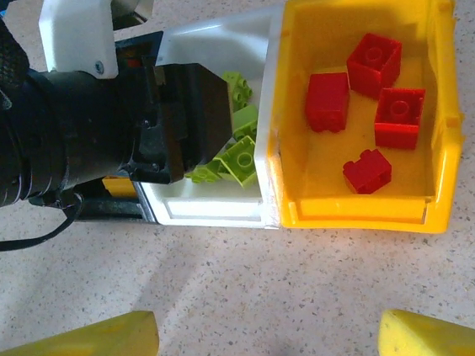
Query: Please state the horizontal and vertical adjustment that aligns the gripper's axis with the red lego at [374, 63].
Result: Right by 3.5 inches; up by 2.3 inches.
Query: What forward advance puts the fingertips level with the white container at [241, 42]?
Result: 10.8 inches.
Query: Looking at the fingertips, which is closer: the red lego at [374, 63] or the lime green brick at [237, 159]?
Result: The lime green brick.
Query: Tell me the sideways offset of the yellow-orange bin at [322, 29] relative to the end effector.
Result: Right by 1.9 inches.
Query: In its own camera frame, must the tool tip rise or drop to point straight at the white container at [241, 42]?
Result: Up.
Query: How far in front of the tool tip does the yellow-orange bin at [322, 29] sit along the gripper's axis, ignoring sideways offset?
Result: 9.7 inches.
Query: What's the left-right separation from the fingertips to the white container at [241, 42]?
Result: Left by 0.9 inches.
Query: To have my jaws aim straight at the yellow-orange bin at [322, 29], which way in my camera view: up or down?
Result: Up.
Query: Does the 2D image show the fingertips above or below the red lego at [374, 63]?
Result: Below.
